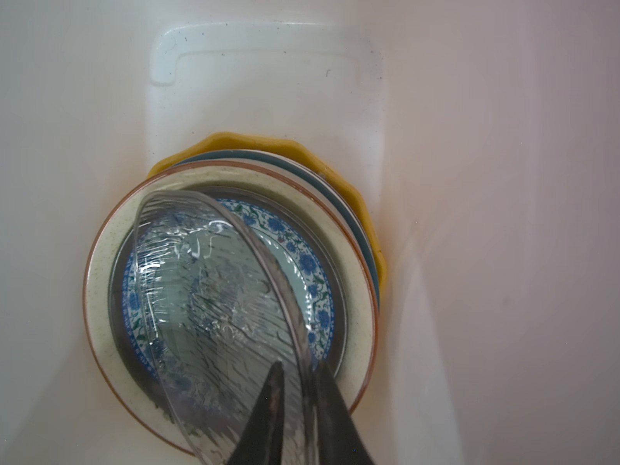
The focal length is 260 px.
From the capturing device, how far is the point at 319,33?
18.6 centimetres

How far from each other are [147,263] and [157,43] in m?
0.162

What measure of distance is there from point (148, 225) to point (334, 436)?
5.56 inches

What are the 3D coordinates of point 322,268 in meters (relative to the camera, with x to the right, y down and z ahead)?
(0.008, 0.020, 0.156)

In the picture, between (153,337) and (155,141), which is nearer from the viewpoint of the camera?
(153,337)

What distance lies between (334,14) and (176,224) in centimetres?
17.2

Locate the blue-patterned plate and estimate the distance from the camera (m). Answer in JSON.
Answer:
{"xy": [306, 258], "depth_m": 0.157}

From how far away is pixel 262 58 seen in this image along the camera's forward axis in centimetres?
19.3

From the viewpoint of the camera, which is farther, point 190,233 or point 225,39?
point 225,39

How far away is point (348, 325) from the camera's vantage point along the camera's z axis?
0.510 feet

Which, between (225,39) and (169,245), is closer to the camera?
(169,245)

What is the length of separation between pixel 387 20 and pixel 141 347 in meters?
0.273

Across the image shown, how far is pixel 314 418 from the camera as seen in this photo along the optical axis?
0.326ft

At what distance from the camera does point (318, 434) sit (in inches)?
2.66

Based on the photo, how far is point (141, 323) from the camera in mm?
168

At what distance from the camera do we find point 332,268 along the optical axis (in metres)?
0.153

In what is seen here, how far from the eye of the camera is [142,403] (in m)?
0.168

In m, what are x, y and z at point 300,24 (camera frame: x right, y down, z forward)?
(-0.007, -0.140, 0.185)
